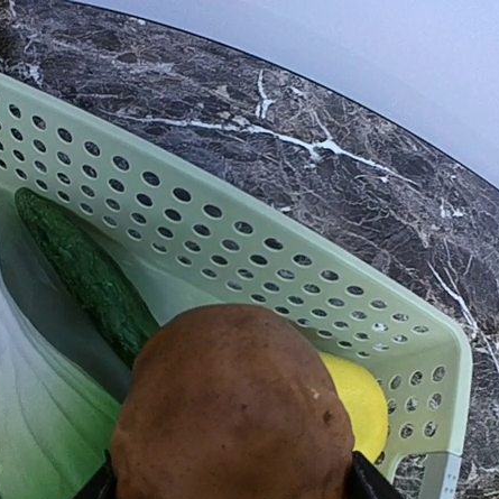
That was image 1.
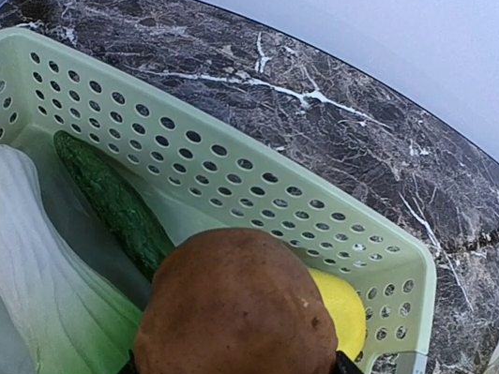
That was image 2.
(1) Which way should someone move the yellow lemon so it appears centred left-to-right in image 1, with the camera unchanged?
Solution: left
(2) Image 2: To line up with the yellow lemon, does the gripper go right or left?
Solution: right
